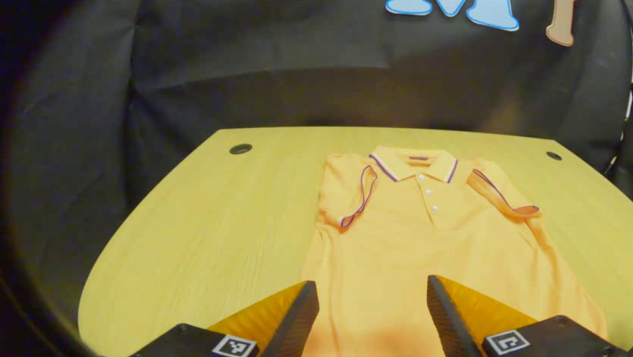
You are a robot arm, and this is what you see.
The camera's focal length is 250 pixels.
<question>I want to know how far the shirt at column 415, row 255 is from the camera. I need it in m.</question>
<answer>Estimated at 0.258 meters.</answer>
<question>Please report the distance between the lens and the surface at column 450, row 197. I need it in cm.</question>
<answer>It's about 35.0 centimeters away.</answer>
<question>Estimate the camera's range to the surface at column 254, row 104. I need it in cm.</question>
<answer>Around 69.0 centimeters.</answer>
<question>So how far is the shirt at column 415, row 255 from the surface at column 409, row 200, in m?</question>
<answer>Straight line: 0.124 meters.</answer>
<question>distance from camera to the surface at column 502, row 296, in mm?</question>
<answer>Roughly 175 millimeters.</answer>
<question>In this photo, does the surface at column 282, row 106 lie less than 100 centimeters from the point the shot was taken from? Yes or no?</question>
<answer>yes</answer>
